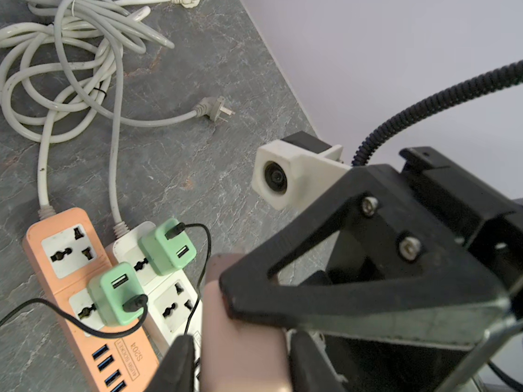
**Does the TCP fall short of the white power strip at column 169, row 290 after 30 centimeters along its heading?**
No

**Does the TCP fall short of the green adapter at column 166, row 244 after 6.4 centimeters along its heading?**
Yes

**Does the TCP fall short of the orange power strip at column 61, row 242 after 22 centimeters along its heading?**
No

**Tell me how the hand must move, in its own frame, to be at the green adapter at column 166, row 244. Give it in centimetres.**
6.1 centimeters to the left; 8.6 centimeters down; 15.5 centimeters forward

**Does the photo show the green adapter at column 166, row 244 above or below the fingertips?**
Above

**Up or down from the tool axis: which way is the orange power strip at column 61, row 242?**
Down

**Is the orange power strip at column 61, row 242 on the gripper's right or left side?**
Left

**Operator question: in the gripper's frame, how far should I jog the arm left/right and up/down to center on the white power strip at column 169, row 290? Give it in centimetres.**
6.5 centimeters to the left; 14.5 centimeters down

